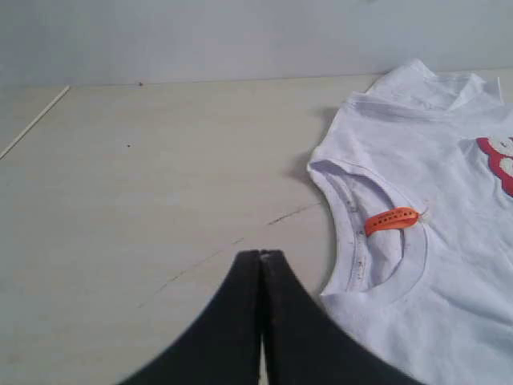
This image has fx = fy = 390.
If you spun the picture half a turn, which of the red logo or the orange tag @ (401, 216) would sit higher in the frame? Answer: The orange tag
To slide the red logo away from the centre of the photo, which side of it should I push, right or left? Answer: Left
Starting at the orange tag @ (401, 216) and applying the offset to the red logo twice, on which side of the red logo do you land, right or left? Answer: Right
